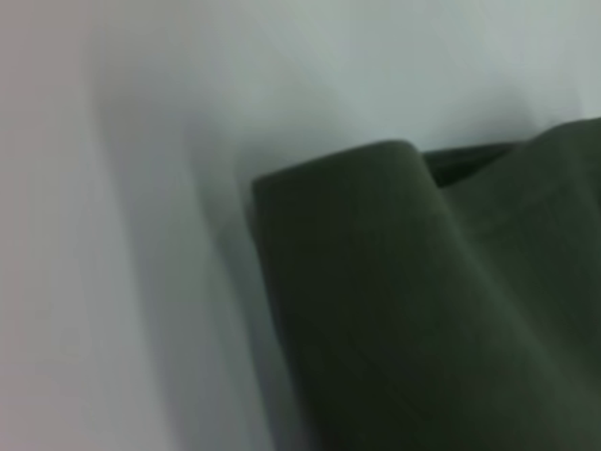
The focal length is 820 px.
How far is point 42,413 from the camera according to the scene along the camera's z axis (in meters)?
0.158

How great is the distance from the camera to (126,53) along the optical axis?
0.620 ft

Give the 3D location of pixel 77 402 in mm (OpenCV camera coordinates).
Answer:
(-44, 35, 164)

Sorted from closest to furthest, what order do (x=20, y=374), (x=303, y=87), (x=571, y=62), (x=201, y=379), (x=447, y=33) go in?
(x=20, y=374) < (x=201, y=379) < (x=303, y=87) < (x=447, y=33) < (x=571, y=62)

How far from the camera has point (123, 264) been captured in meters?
0.178

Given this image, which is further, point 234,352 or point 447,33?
point 447,33

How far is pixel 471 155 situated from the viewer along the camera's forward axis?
0.277 m

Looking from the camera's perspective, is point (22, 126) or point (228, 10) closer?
point (22, 126)

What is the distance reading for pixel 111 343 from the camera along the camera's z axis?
0.564 feet

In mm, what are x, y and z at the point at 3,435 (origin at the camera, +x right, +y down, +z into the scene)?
(-54, 38, 152)

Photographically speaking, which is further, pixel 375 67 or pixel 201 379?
pixel 375 67

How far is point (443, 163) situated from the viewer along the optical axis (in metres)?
0.267

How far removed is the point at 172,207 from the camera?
190mm

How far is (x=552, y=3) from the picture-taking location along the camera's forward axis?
374 millimetres

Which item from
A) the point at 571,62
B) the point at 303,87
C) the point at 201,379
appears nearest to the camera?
the point at 201,379

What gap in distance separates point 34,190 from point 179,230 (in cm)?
3.6

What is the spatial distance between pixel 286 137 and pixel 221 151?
0.025 m

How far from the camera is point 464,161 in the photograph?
27.0 cm

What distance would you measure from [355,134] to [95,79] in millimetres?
89

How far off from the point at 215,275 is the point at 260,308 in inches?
0.63

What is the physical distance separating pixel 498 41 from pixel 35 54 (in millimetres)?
208

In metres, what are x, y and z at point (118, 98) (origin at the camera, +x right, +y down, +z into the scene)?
(-0.040, -0.028, 0.185)

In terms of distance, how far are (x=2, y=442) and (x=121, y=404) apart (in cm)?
2.6
